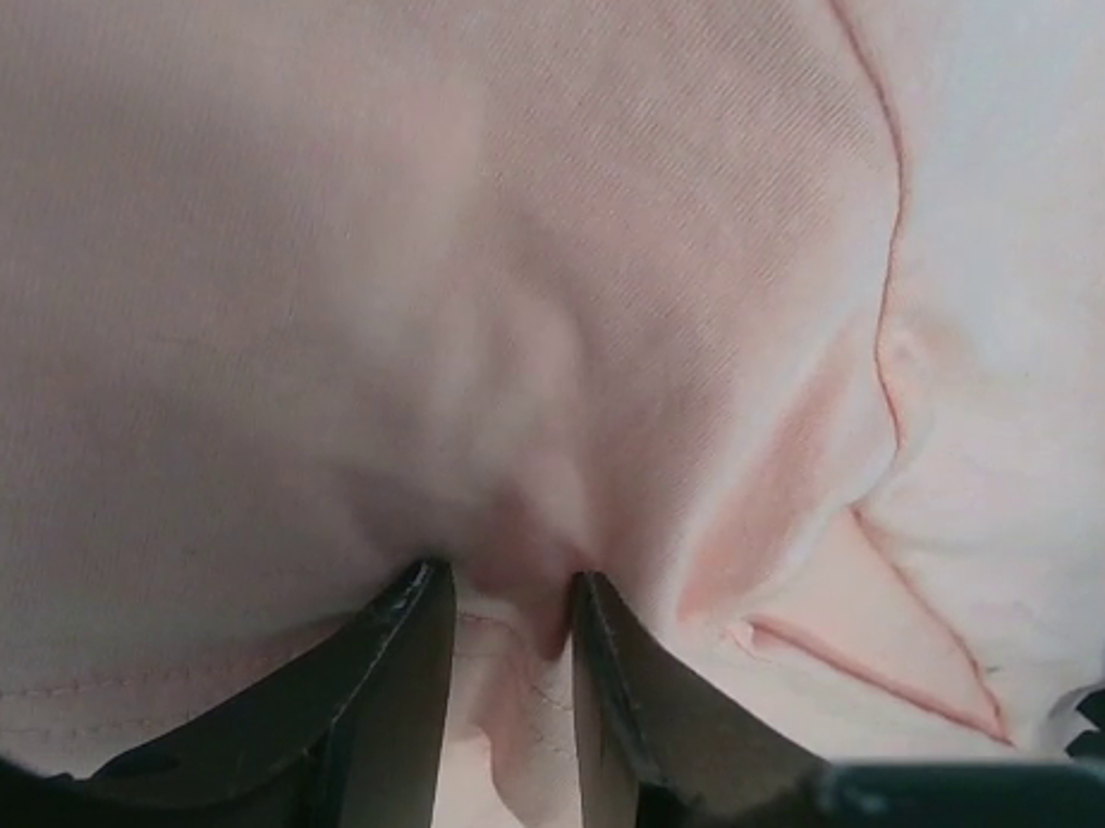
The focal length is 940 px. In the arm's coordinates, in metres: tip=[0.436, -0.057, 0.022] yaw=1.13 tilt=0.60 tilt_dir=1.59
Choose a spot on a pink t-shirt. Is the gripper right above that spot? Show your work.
Pink t-shirt: at (496, 183)
Going straight down, the gripper lands at: (487, 564)
Gap right in the image ≈ 0.004 m
Gap up in the image ≈ 0.062 m
Image right, in the arm's axes = (cos(yaw), sin(yaw)) = (cos(1.13), sin(1.13)) = (0.427, 0.904)
Image up, in the arm's axes = (-sin(yaw), cos(yaw)) = (-0.904, 0.427)
Move = gap right · image right + gap up · image up = 0.004 · (0.427, 0.904) + 0.062 · (-0.904, 0.427) = (-0.054, 0.030) m
Goal = tip + move = (0.436, -0.057) + (-0.054, 0.030) = (0.382, -0.027) m
Distance to move = √((-0.054)² + 0.030²) = 0.062 m
Lined up (within 0.02 m)? 0.062 ≥ 0.02, so no
